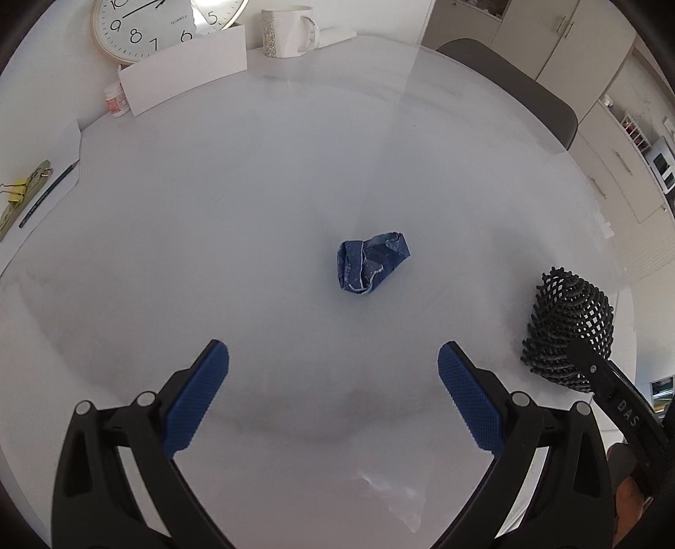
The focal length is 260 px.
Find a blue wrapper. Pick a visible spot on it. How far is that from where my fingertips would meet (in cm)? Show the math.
Where the fingertips would meet: pixel (332, 344), depth: about 13.1 cm
Blue wrapper: pixel (364, 262), depth: about 16.1 cm
Ahead = object depth - fingertip depth = 16.1 - 13.1 = 3.0 cm
Right of the fingertips: about 2.0 cm
Down from the fingertips: about -4.4 cm
Straight-line distance = sqrt(ahead^2 + right^2 + down^2) = sqrt(3.0^2 + 2.0^2 + (-4.4)^2) = 5.7 cm
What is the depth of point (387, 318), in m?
0.180
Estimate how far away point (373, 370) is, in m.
0.166
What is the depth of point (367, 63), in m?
0.344
